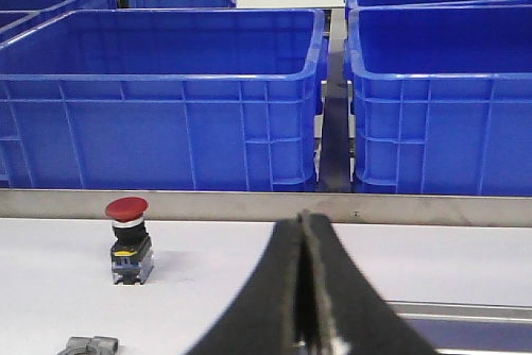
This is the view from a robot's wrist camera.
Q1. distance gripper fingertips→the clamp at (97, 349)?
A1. 35.7 cm

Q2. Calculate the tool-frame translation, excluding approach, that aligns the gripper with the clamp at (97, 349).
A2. left: 15.4 cm and down: 23.9 cm

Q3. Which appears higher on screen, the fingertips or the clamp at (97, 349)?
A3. the fingertips

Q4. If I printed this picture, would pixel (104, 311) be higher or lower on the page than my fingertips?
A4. lower

